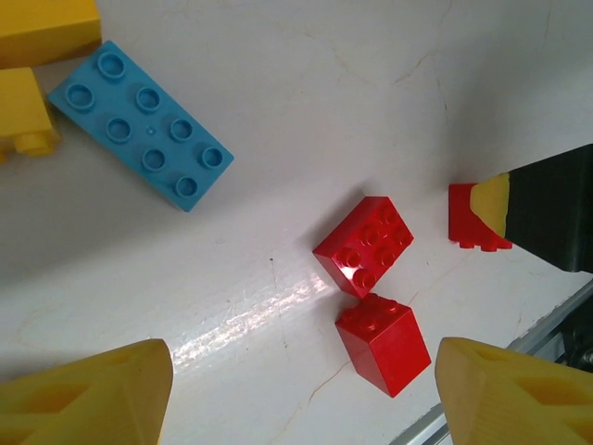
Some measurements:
1. Taking image rows numbered from the top, is the row of the yellow brick at pixel (30, 133) minus the row of the yellow lego at pixel (42, 31) positive or negative? Format: JSON
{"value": "positive"}
2. Sorting detections by x descending, would the yellow brick at pixel (30, 133) come after or before an object sitting exactly at the image centre? Format: JSON
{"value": "after"}
3. If the photo is revealed on screen with a downward wipe, which of the yellow brick at pixel (30, 133) or the yellow lego at pixel (42, 31) shows up first? Format: JSON
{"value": "the yellow lego"}
